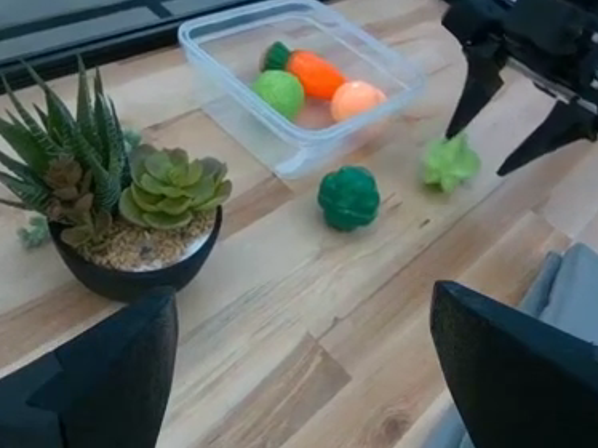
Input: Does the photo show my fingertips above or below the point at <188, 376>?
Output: above
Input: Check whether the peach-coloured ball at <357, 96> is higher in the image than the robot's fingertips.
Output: yes
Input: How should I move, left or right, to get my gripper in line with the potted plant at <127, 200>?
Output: left
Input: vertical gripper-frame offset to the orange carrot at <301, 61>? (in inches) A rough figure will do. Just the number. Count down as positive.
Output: -1
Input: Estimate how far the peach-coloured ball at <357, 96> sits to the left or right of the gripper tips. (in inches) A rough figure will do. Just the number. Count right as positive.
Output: 3
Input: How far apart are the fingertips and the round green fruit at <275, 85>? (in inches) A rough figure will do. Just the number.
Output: 15
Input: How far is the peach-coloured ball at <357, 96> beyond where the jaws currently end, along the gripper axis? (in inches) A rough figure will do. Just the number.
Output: 14
